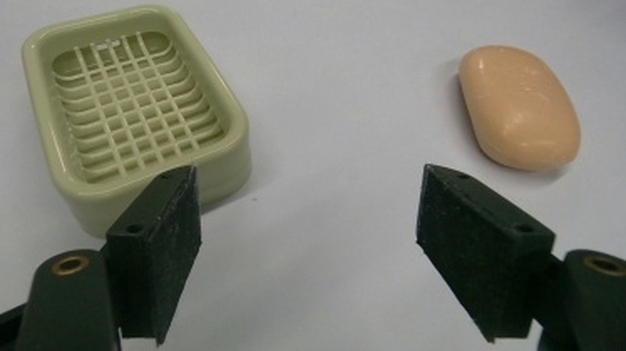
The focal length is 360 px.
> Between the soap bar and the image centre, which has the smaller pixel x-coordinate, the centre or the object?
the centre
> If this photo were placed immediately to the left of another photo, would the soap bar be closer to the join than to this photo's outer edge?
yes
